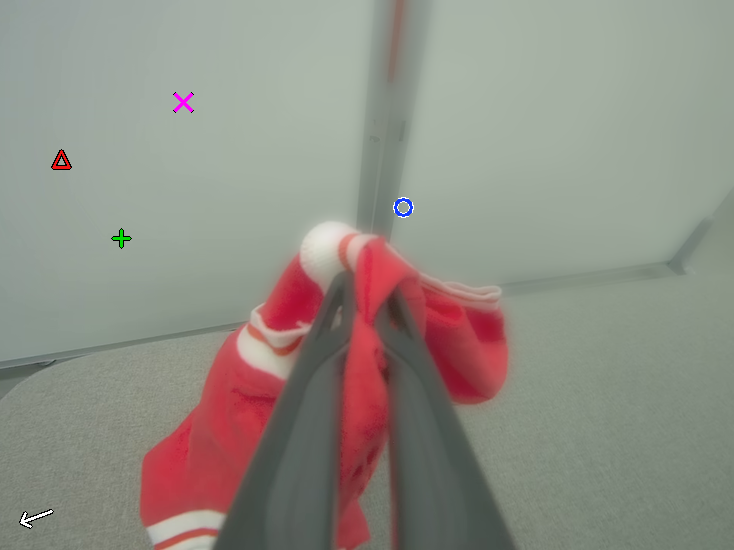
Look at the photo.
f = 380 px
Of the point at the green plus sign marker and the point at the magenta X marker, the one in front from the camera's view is the point at the magenta X marker.
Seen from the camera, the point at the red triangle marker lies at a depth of 48.5 centimeters.
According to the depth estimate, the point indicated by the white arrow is 25.5 centimeters from the camera.
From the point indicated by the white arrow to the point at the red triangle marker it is 44.9 centimeters.
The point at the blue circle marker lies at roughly 71.2 centimeters from the camera.
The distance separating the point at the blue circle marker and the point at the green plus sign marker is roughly 49.2 centimeters.
